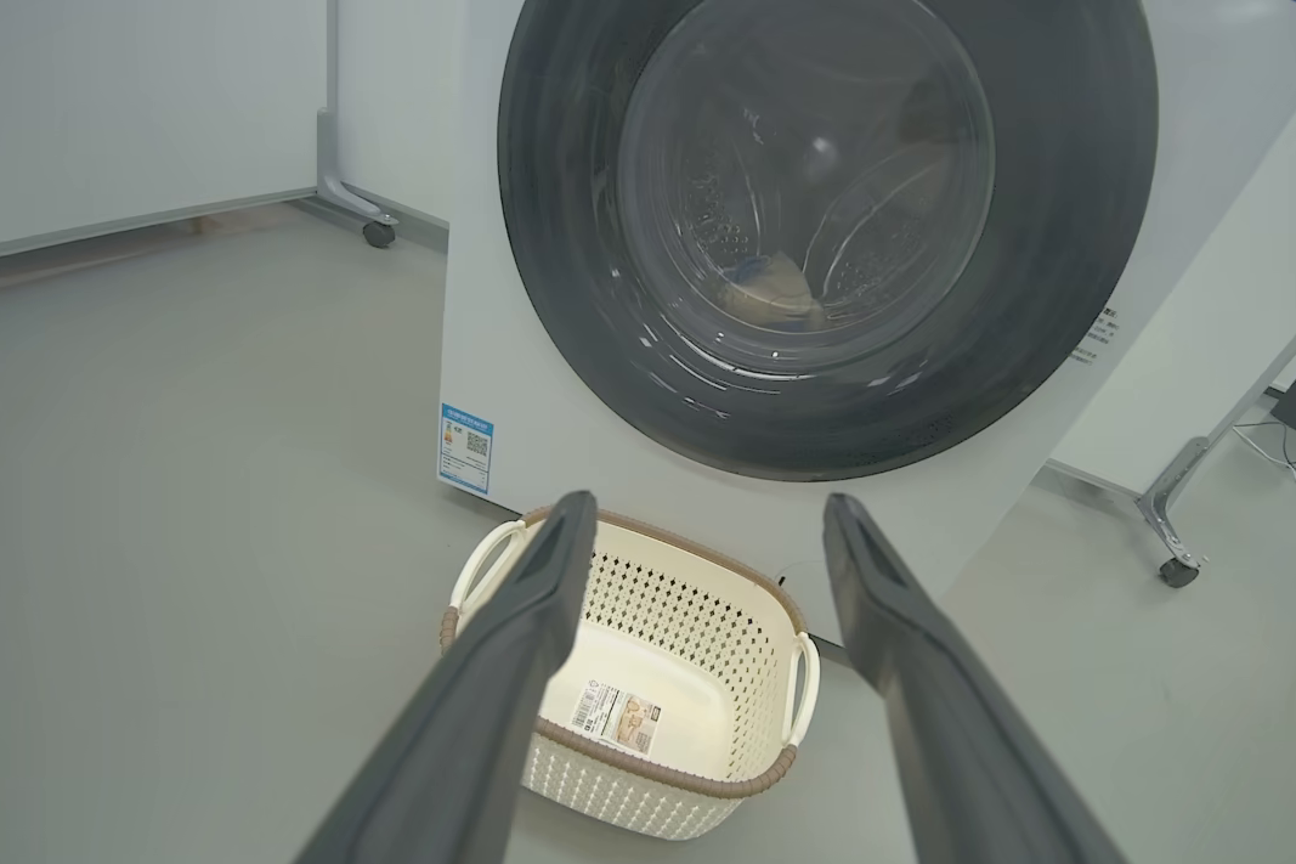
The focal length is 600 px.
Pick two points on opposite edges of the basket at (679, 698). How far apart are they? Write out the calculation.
Real size ≈ 23.7 cm
Endpoints: (638, 832), (724, 557)
Size in pixels = √((724 - 638)² + (832 - 557)²) = 288 px
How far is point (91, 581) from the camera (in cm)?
52.2
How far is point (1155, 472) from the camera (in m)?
1.19
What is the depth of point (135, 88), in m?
0.88
